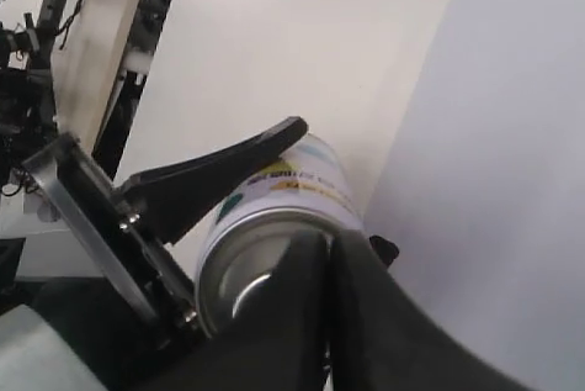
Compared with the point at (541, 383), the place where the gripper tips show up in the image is higher.
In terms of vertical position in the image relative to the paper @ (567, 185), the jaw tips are further down.
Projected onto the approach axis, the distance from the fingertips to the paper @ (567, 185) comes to 4.9 inches.
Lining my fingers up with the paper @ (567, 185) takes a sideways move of 4.0 inches right.
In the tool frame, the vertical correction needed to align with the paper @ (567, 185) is 1.3 inches down.
